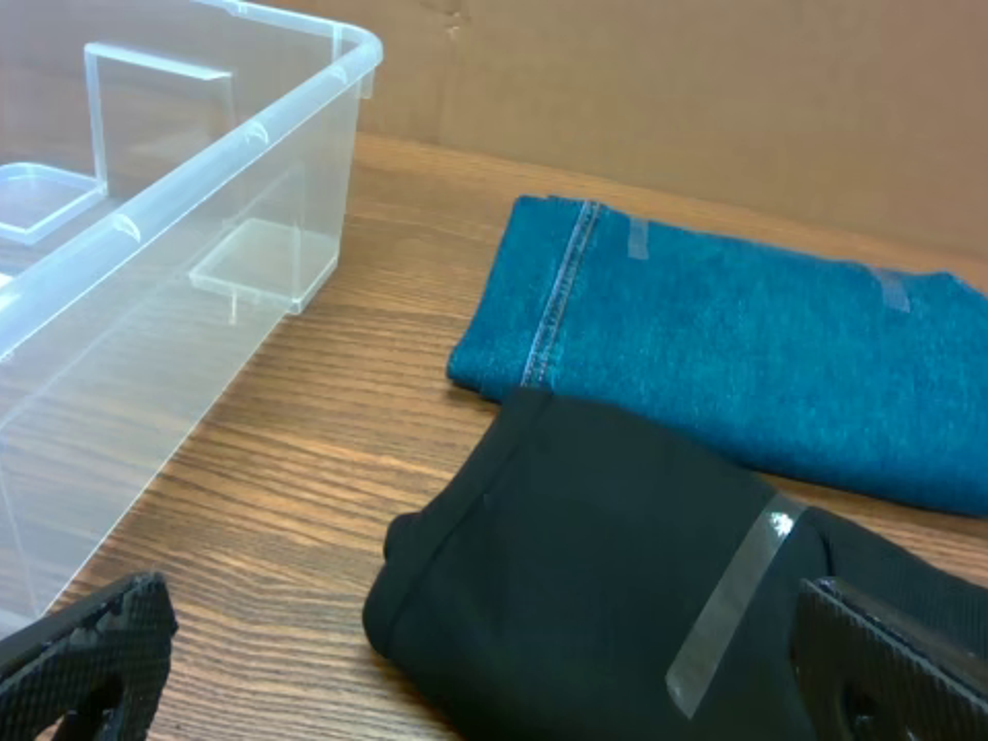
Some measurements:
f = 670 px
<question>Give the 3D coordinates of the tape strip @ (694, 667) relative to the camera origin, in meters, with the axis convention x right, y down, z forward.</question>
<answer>0.069, 0.096, 0.212</answer>
